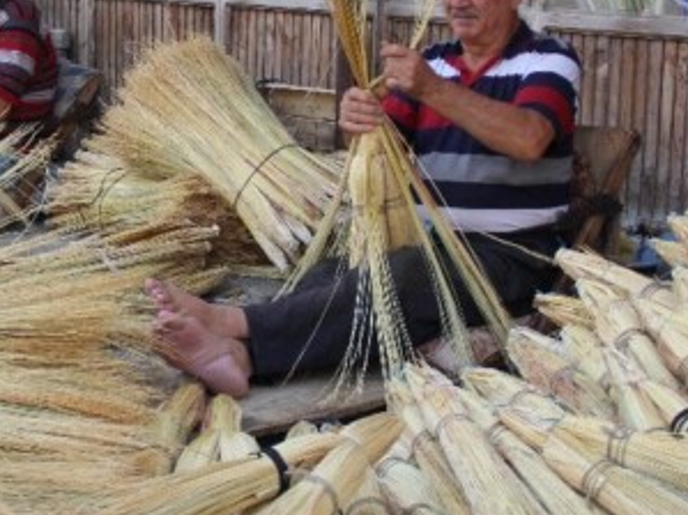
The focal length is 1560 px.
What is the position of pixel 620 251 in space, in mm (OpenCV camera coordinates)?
(685, -16, 4008)

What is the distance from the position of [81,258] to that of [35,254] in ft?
0.32

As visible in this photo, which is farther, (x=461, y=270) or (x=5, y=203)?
(x=5, y=203)

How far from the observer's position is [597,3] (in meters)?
4.33

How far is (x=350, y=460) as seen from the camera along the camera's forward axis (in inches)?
99.6

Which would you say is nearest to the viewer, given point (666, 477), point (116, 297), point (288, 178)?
point (666, 477)

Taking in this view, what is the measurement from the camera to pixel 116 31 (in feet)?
18.1

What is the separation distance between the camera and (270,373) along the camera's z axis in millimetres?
3382

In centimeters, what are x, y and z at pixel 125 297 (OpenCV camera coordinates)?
(-44, 8, 316)

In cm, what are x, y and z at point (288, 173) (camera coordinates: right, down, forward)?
(-14, -22, 409)

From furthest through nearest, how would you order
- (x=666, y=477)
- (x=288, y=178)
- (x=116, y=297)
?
(x=288, y=178), (x=116, y=297), (x=666, y=477)

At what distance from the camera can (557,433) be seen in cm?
266

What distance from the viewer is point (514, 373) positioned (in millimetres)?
3396

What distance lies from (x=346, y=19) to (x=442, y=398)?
35.3 inches

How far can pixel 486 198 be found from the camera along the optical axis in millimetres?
3573

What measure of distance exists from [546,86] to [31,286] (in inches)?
48.0

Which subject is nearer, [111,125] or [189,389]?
[189,389]

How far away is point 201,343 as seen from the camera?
3.23m

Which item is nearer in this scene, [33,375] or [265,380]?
[33,375]

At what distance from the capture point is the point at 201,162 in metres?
4.16

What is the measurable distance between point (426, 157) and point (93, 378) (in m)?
1.13

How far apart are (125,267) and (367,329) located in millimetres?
623

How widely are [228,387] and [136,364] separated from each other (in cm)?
23
